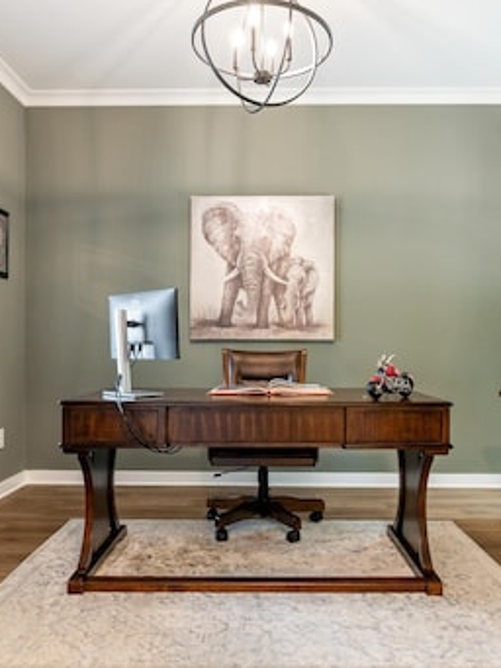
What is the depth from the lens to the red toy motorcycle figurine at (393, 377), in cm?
246.5
